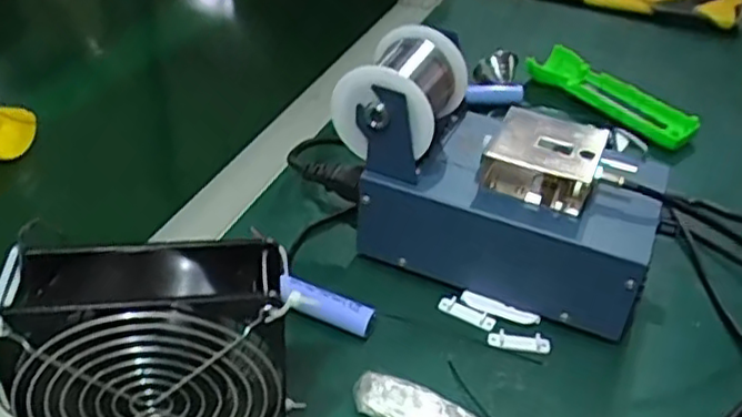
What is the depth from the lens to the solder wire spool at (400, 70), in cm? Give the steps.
Edges: (348, 149), (454, 43)
Physical size across the view ≈ 9.8 cm
Apparent size = √((454 - 348)² + (149 - 43)²) = 150 px
Focal length ≈ 730 px
Depth = focal length · physical size / apparent size = 730 · 9.8 / 150 = 47.7 cm
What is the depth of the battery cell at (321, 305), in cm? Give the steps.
Edges: (279, 288), (370, 324)
Physical size across the view ≈ 6.1 cm
Apparent size = √((370 - 279)² + (324 - 288)²) = 98 px
Depth = focal length · physical size / apparent size = 730 · 6.1 / 98 = 45.4 cm
